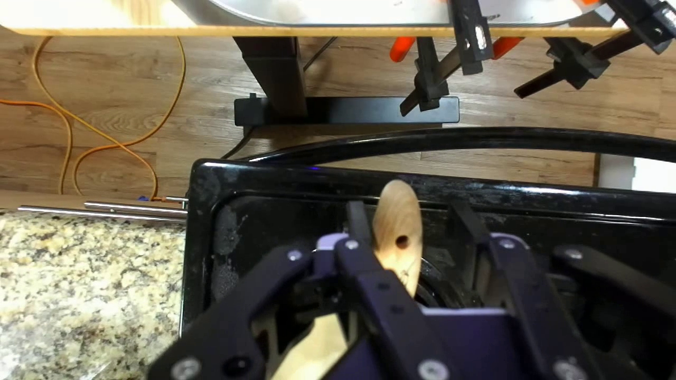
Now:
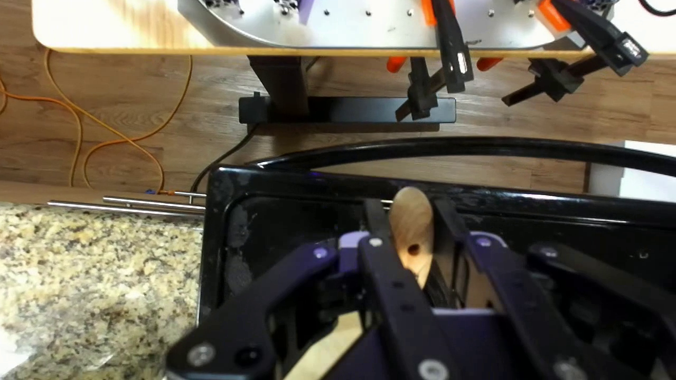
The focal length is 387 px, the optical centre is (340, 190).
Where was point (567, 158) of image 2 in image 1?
[594, 150]
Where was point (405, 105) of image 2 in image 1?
[411, 97]
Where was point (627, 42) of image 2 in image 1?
[668, 12]
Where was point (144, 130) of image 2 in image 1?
[137, 134]
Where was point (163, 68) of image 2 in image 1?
[155, 70]
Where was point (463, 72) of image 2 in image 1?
[482, 47]
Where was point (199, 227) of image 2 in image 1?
[183, 232]
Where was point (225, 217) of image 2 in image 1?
[211, 219]
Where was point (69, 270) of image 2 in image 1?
[37, 283]
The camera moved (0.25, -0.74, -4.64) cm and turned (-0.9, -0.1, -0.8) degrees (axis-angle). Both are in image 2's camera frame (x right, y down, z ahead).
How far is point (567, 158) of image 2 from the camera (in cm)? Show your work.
Match in image 1: (594, 150)
Lens distortion: small
Corrected for the turn = (594, 150) rotated by (0.9, 0.1, 0.8) degrees = (596, 147)
Shift in x = 596 − 567 = 29 px
Pixels from centre = 596 − 340 = 256 px
Depth = (focal length × move right − pixels from centre × move ahead) ÷ shift = (387 × 0.25 − 256 × (-4.64)) ÷ 29 = (96.75 − (-1187.84)) ÷ 29 = 1284.59 ÷ 29 = 44.3 cm
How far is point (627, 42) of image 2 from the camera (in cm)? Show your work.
Match in image 1: (668, 12)
Lens distortion: small
Corrected for the turn = (668, 12) rotated by (0.9, 0.1, 0.8) degrees = (674, 9)
Shift in x = 674 − 627 = 47 px
Pixels from centre = 674 − 340 = 334 px
Depth = (focal length × move right − pixels from centre × move ahead) ÷ shift = (387 × 0.25 − 334 × (-4.64)) ÷ 47 = (96.75 − (-1549.76)) ÷ 47 = 1646.51 ÷ 47 = 35.0 cm
